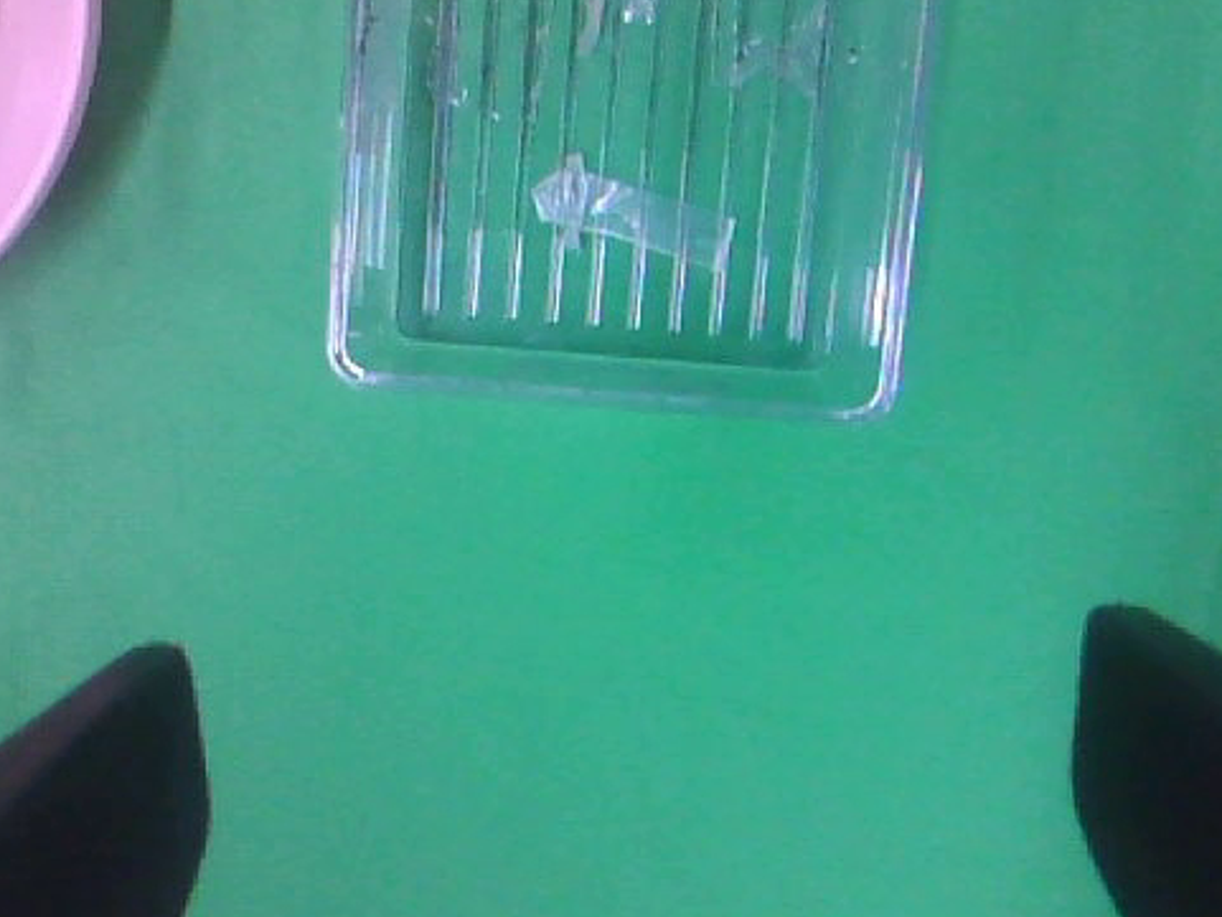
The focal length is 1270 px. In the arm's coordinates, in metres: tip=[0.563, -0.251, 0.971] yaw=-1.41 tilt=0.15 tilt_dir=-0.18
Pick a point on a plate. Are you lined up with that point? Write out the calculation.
Plate: pixel (1, 102)
Going straight down, the gripper lands at: (558, 315)
Offset right in the image: about -0.141 m
Offset up in the image: about 0.053 m
Image right, in the arm's axes = (cos(yaw), sin(yaw)) = (cos(-1.41), sin(-1.41)) = (0.160, -0.987)
Image up, in the arm's axes = (-sin(yaw), cos(yaw)) = (0.987, 0.160)
Move = offset right * image right + offset up * image up = -0.141 * (0.160, -0.987) + 0.053 * (0.987, 0.160) = (0.030, 0.148) m
Goal = tip + move = (0.563, -0.251) + (0.030, 0.148) = (0.593, -0.103) m
Length of the move = sqrt(0.030^2 + 0.148^2) = 0.151 m
Lined up (within 0.02 m)? 0.151 >= 0.02, so no
